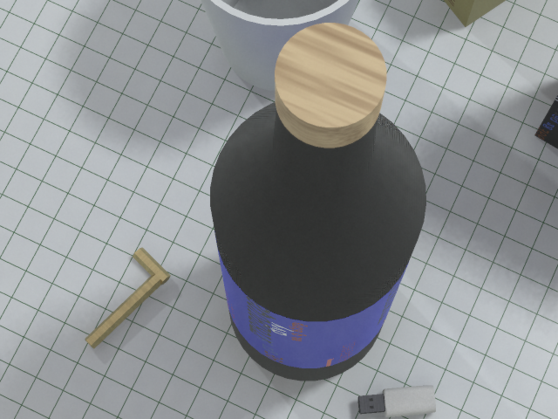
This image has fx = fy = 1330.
Tell me which of the spot at 148,13 and the bottle at pixel 316,209 is more distant from the lens.
A. the spot at 148,13 B. the bottle at pixel 316,209

A. the spot at 148,13

Guess how far the hex key at pixel 133,298 is from the lens.
A. 1537 millimeters B. 639 millimeters C. 991 millimeters

B. 639 millimeters

How far off is the plug at pixel 399,401 from whoever took this picture?
A. 286 millimeters B. 621 millimeters

B. 621 millimeters

Order the spot at 368,332 and the spot at 127,92 by distance to the camera: which is closest?
A. the spot at 368,332 B. the spot at 127,92

A. the spot at 368,332

Estimate the camera's range to the spot at 296,230.
A. 426 millimeters B. 995 millimeters C. 1520 millimeters D. 651 millimeters

A. 426 millimeters

